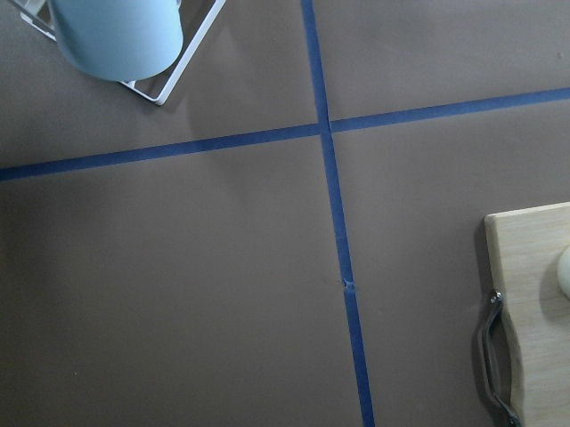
sensor-to-point at [361, 40] distance (centimetres): 34.1
measured depth of the point at [241, 173] (centimetres): 34.0
estimated 3D distance, the point at [308, 86] to the point at [361, 40] (centimetres): 5.8
the point at [247, 28] camera range (centimetres): 33.9
the point at [292, 132] depth (from camera) (centimetres): 34.1
